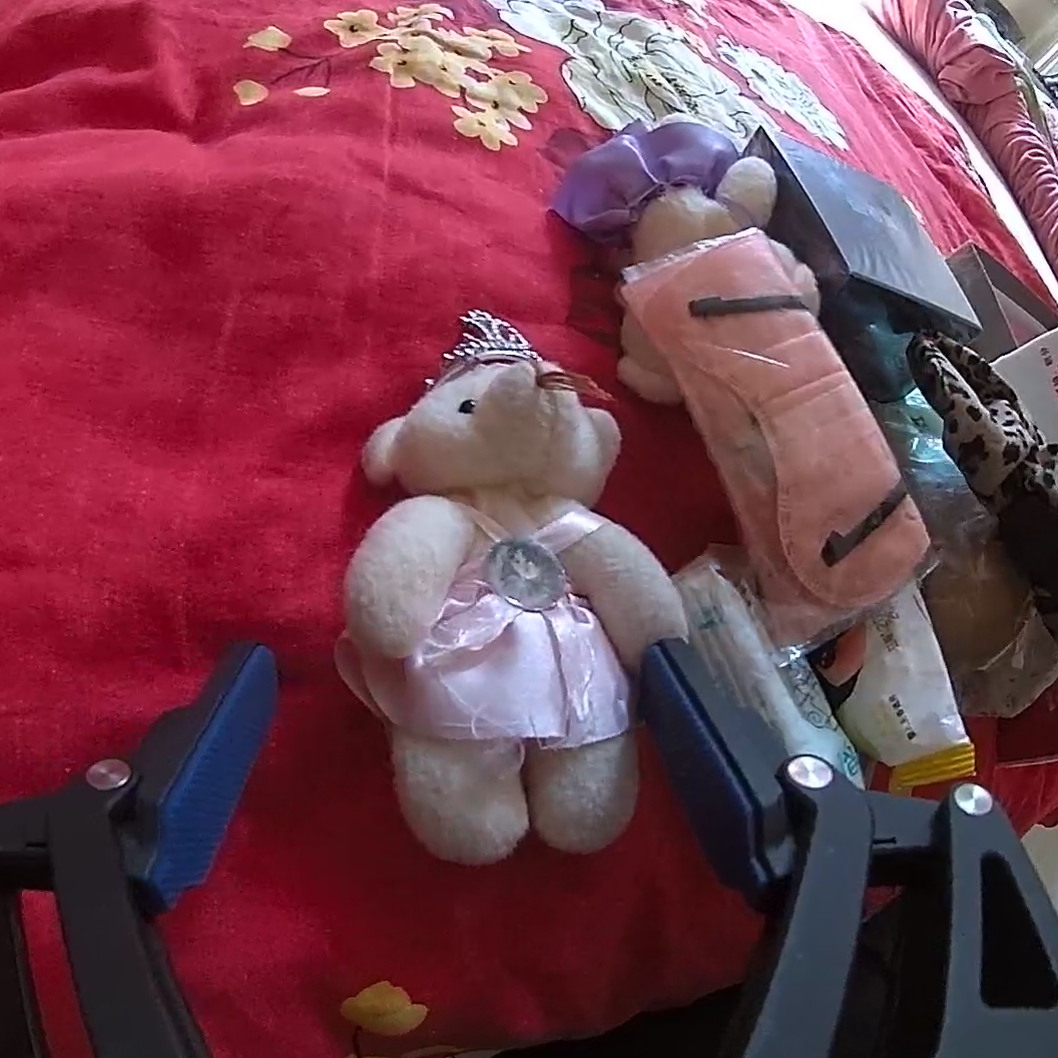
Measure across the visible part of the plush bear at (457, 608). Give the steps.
Actual size ≈ 6.1 cm
Edge pixels: (337, 652), (641, 543)
Apparent size = √((641 − 337)² + (652 − 543)²) = 323 px
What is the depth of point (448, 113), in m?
0.184
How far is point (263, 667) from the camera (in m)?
0.104
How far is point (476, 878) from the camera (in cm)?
10.8
